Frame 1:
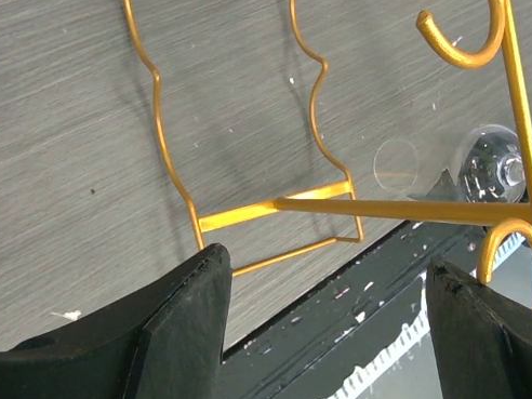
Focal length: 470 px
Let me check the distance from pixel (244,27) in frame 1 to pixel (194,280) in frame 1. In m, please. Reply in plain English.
The vector from pixel (244,27) in frame 1 to pixel (194,280) in frame 1 has a length of 0.367 m.
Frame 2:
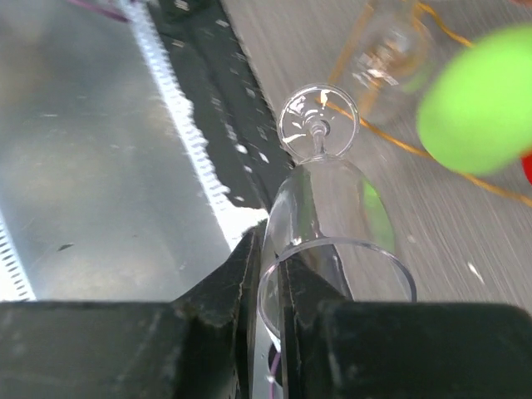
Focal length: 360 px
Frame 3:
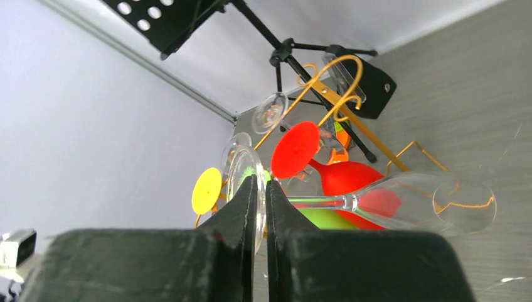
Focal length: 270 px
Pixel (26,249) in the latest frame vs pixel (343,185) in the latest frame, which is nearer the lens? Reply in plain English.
Of pixel (26,249) in the latest frame and pixel (343,185) in the latest frame, the shallower in depth is pixel (343,185) in the latest frame.
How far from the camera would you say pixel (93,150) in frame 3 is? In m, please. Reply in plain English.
The image puts pixel (93,150) in frame 3 at a depth of 0.827 m.
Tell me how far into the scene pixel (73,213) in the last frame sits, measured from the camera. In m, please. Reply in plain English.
Relative to the camera, pixel (73,213) in the last frame sits at a depth of 0.764 m.
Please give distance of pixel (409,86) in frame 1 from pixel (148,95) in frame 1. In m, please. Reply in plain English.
Pixel (148,95) in frame 1 lies at a distance from pixel (409,86) in frame 1 of about 0.283 m.
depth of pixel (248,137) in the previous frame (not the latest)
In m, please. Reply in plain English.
Pixel (248,137) in the previous frame (not the latest) appears at a camera distance of 0.498 m.
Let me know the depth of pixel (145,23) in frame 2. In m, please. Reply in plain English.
Pixel (145,23) in frame 2 is at a depth of 0.522 m.
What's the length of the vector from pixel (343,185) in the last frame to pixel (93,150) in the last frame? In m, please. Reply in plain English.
The distance from pixel (343,185) in the last frame to pixel (93,150) in the last frame is 0.803 m.
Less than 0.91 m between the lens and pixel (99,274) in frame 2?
yes
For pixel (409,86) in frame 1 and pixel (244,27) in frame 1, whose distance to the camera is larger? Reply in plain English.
Between pixel (409,86) in frame 1 and pixel (244,27) in frame 1, the greater distance from the camera belongs to pixel (409,86) in frame 1.
